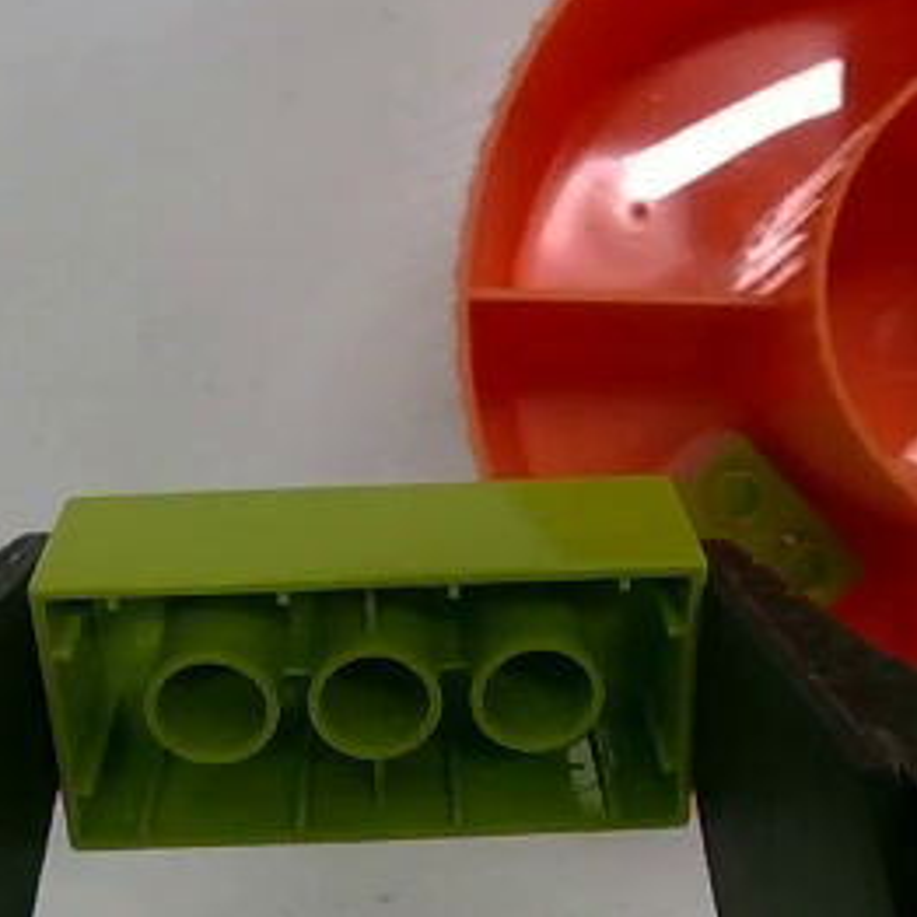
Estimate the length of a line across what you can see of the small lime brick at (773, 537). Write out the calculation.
True size ≈ 3.4 cm
Opposite edges: (688, 452), (834, 598)
Size in the image = √((834 − 688)² + (598 − 452)²) = 206 px
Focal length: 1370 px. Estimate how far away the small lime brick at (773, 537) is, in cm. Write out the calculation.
Distance from the camera = focal length × true size / size in the image = 1370 × 3.4 / 206 = 22.6 cm
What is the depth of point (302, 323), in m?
0.284
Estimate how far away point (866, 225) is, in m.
0.242
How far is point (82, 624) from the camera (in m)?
0.132
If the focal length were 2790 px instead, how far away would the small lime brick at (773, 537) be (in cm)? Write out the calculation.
Distance from the camera = focal length × true size / size in the image = 2790 × 3.4 / 206 = 46.0 cm
